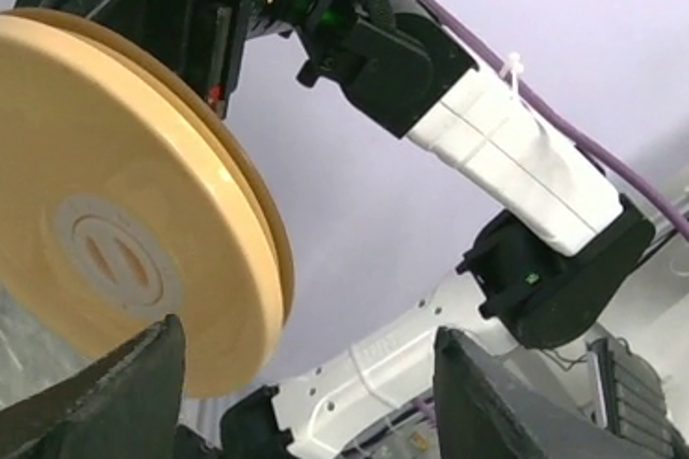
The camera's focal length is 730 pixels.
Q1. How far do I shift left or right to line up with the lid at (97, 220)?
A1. 2.2 inches to the left, approximately.

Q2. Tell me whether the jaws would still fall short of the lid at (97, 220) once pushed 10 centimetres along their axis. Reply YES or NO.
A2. NO

